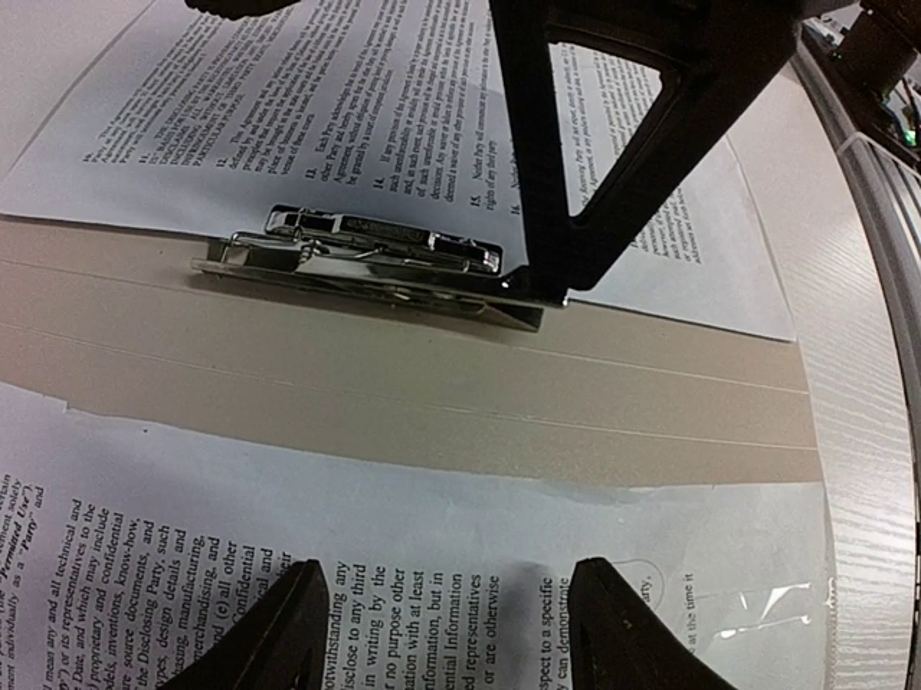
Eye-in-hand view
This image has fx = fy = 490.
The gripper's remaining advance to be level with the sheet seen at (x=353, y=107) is 13.3cm.
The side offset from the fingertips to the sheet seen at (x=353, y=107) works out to 3.7cm left.
